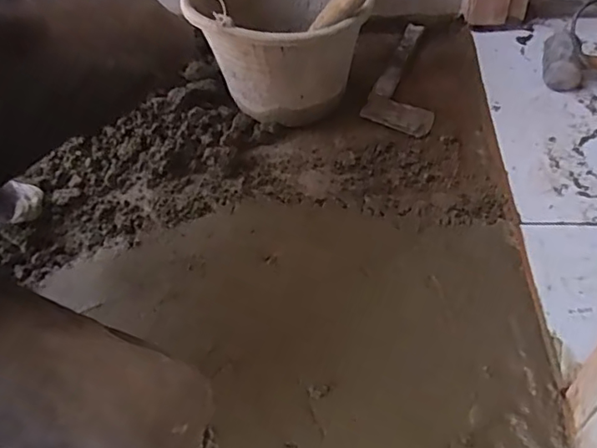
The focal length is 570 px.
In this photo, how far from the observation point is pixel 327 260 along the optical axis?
2.472 feet

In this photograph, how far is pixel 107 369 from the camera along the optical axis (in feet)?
1.513

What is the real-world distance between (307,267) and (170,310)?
0.591 ft

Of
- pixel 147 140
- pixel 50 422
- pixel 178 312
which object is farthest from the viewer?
pixel 147 140

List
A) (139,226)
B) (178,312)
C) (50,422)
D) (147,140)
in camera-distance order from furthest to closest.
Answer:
(147,140) → (139,226) → (178,312) → (50,422)

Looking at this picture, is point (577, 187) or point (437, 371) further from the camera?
point (577, 187)

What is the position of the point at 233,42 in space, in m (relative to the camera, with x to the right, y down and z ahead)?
(-0.093, -0.259, 0.806)

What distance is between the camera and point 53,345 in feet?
1.517

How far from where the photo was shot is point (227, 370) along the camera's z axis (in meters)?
0.657

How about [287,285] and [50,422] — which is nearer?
[50,422]

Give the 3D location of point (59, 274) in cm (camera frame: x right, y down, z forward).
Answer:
(-31.8, 6.7, 78.2)

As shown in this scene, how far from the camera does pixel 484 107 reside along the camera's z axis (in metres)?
0.909

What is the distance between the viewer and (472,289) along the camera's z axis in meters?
0.696

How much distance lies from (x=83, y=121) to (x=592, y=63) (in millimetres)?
766

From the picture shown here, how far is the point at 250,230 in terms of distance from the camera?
31.38 inches

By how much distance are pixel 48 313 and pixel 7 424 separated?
10.3 centimetres

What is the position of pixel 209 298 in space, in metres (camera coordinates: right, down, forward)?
(-0.112, 0.094, 0.731)

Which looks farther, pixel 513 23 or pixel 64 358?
pixel 513 23

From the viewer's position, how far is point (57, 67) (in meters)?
0.566

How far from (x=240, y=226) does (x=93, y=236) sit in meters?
0.215

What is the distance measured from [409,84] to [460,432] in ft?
2.199

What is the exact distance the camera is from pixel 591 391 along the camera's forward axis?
19.35 inches

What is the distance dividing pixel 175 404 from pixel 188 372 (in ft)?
0.118
